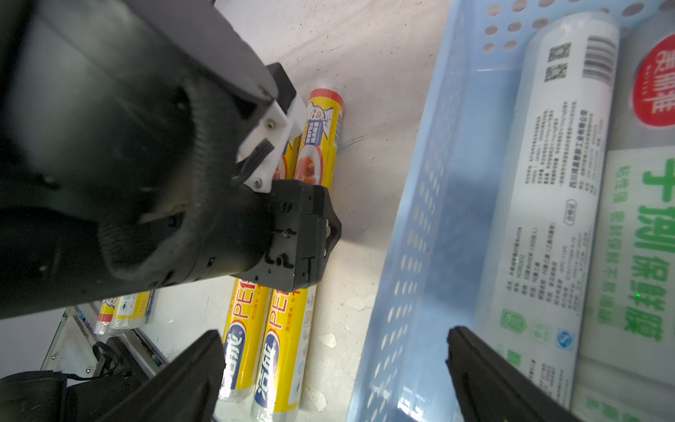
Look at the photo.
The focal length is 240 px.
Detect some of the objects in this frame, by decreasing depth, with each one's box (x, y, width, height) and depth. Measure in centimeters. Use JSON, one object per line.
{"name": "yellow cling film box", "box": [295, 89, 48, 100], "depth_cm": 24.3}
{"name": "yellow cling film box", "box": [219, 279, 52, 122], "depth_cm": 23.3}
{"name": "yellow cling film box", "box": [255, 286, 61, 133], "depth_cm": 19.6}
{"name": "blue plastic basket", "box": [347, 0, 328, 422], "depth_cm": 19.5}
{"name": "white cling film roll", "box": [476, 12, 143, 396], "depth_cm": 12.9}

